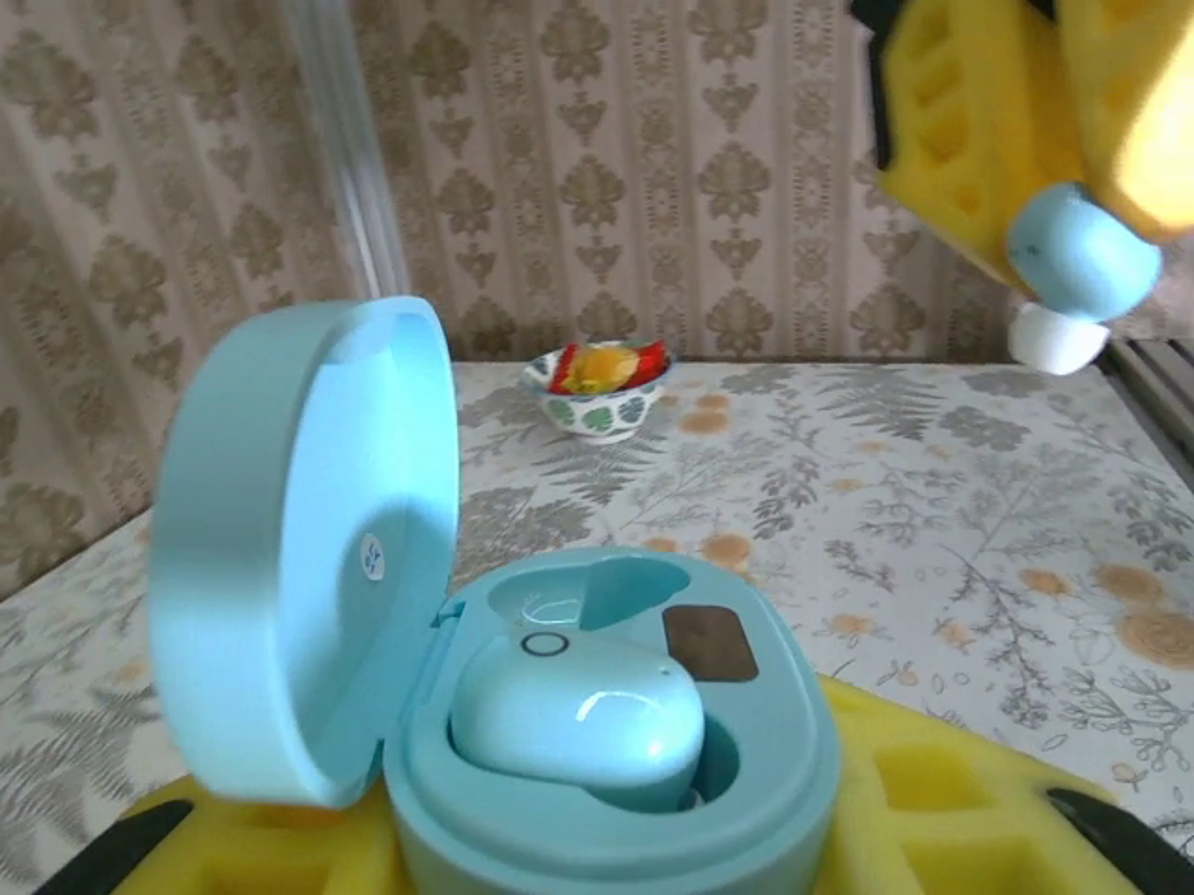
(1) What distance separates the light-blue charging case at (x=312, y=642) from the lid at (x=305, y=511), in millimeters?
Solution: 11
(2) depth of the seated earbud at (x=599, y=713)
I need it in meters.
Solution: 0.056
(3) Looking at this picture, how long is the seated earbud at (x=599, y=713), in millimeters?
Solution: 20
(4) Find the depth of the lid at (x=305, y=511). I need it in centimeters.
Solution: 6.3
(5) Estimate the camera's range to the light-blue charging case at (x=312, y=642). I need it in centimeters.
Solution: 6.2
